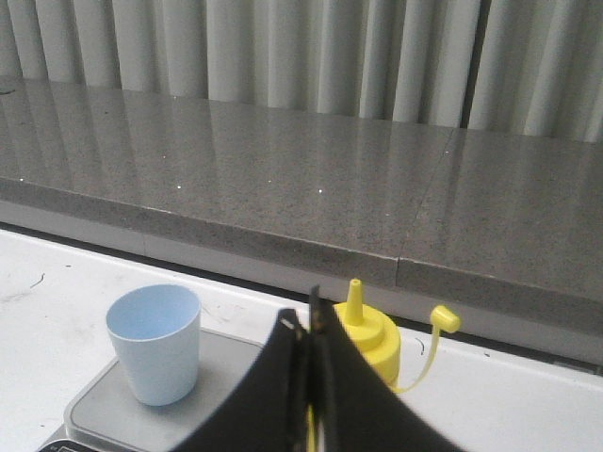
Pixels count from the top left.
What is the true length of the cup located at 155,342, not its size in pixels? Tell me briefly. Roughly 10.2 centimetres.
Would you mind estimating how wide the cup located at 155,342 is? Tell me briefly. Approximately 6.8 centimetres.
Seen from the camera, which is farther off, the bottle located at 369,342 or the cup located at 155,342? Tell me briefly. The cup, by depth.
How distant is the cup located at 155,342 from the bottle located at 369,342? Tell me briefly. I get 16.9 centimetres.
